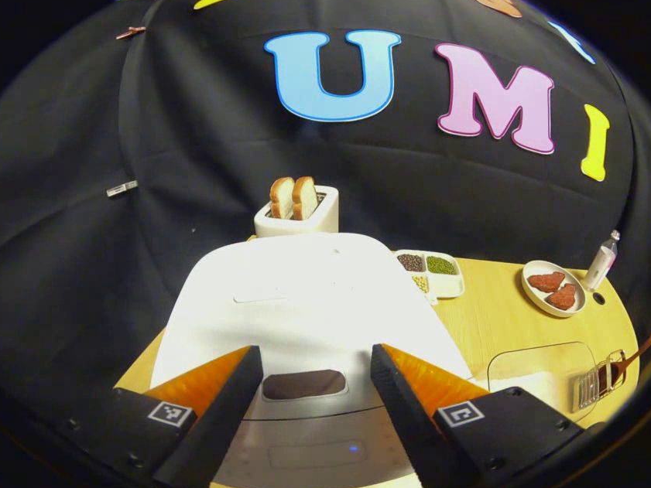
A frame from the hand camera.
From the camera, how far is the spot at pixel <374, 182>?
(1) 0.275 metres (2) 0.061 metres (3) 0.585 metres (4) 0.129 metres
(3) 0.585 metres
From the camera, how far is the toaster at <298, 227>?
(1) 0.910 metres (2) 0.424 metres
(2) 0.424 metres
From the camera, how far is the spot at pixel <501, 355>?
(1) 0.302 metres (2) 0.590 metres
(1) 0.302 metres
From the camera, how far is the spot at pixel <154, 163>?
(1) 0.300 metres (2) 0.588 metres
(2) 0.588 metres
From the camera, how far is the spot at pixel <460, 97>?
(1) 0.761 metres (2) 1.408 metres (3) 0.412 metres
(3) 0.412 metres
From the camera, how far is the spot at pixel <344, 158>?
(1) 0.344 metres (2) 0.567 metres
(2) 0.567 metres
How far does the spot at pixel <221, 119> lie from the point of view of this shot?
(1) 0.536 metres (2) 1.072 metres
(1) 0.536 metres
